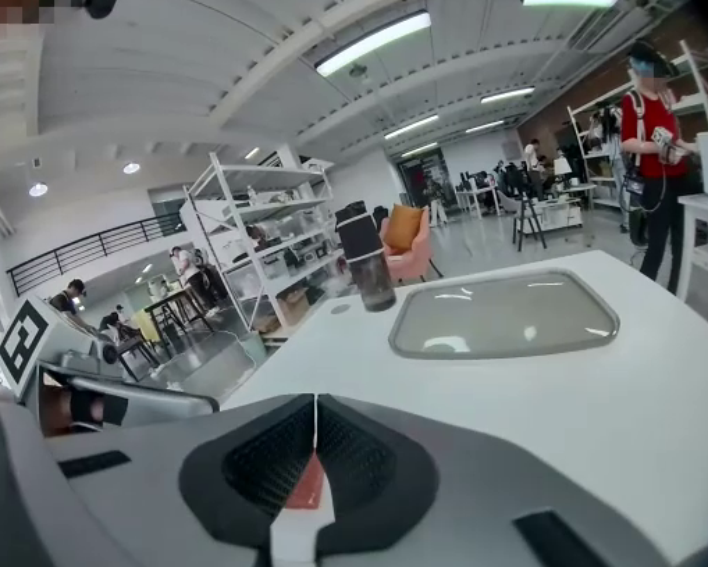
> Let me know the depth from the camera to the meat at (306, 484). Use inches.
6.1 in.
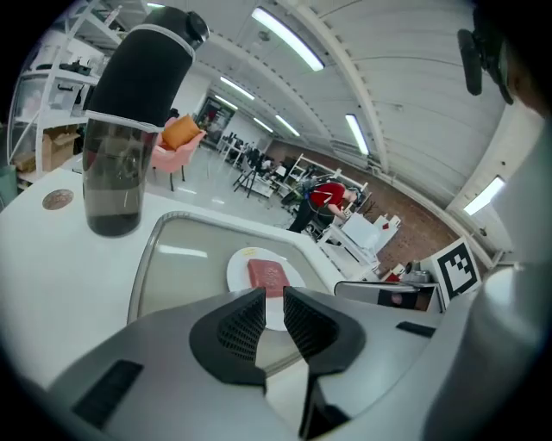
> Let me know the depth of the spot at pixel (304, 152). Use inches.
202.4 in.
